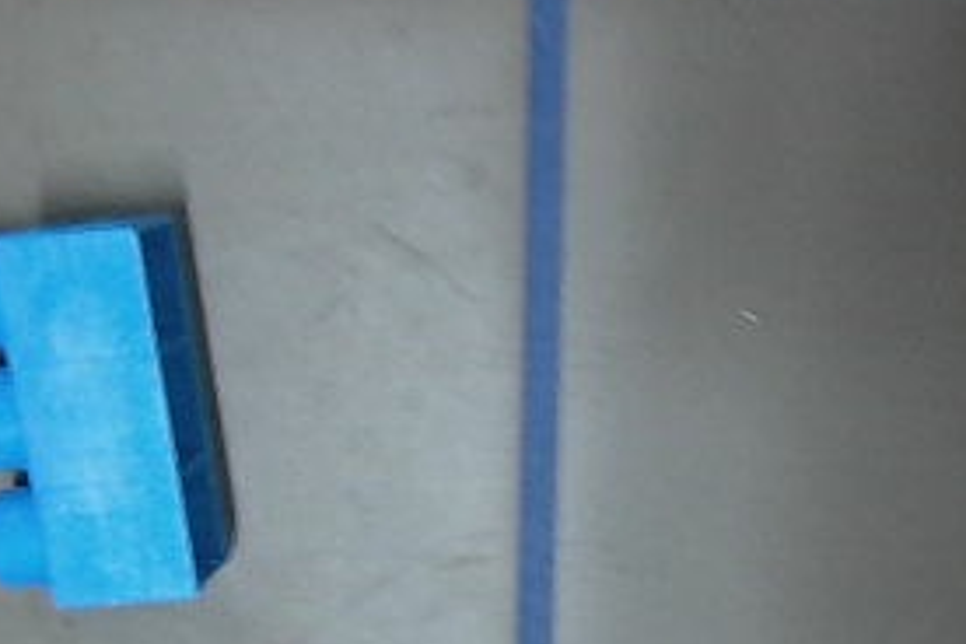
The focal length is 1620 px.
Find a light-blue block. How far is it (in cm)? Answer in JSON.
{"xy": [99, 411], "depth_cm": 40.6}
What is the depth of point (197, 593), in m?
0.45
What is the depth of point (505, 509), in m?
0.44
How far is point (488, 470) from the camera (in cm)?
43.7
